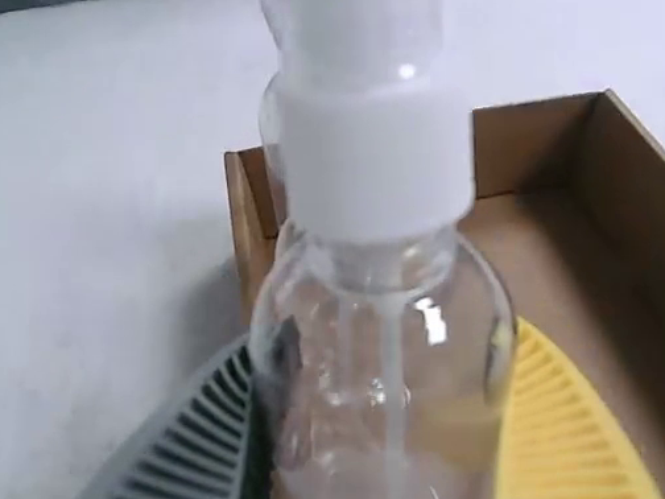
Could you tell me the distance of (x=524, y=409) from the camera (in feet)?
0.422

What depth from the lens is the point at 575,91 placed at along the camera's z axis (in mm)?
326

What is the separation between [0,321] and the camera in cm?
26.2

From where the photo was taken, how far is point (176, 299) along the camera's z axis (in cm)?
25.9

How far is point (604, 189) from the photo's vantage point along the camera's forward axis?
25.9 centimetres

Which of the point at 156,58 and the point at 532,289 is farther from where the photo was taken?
the point at 156,58

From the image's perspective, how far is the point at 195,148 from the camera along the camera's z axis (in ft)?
1.075

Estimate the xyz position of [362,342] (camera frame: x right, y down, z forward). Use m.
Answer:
(0.006, 0.019, 0.123)

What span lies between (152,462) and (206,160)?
220mm

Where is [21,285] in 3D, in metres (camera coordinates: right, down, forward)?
(-0.136, 0.016, 0.274)

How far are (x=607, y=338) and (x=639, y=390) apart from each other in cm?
2.3

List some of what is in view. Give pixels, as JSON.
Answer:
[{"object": "held bottle", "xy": [375, 267]}]

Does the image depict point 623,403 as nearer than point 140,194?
Yes

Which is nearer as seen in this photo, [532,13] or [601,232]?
[601,232]

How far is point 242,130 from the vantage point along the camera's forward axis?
1.099 feet

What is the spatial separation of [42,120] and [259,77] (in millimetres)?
128

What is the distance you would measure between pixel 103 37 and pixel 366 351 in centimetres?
38.4

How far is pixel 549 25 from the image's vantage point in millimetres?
374
